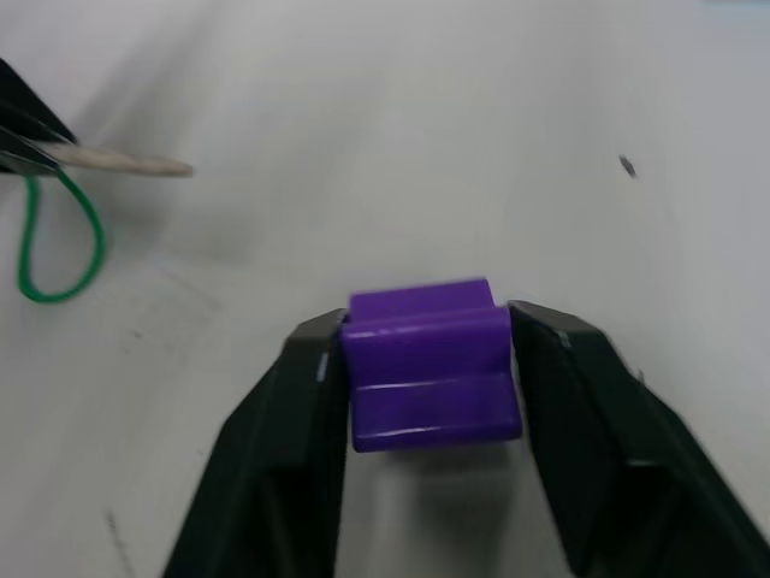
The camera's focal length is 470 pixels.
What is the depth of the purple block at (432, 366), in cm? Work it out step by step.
Physical size ≈ 3.0 cm
Edges: (349, 375), (511, 358)
Size in the image = sqrt((511 - 349)^2 + (375 - 358)^2) = 163 px
Depth = focal length * physical size / size in the image = 470 * 3.0 / 163 = 8.7 cm
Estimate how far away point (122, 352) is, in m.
0.121
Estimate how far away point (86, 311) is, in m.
0.129
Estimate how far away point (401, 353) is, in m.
0.084
